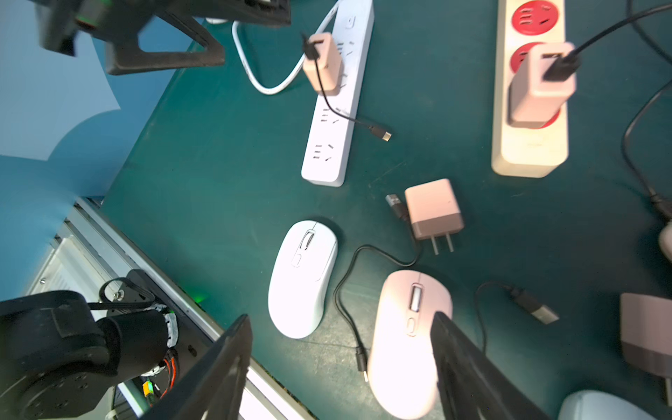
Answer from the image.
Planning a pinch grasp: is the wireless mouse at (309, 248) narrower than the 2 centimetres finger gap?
Nope
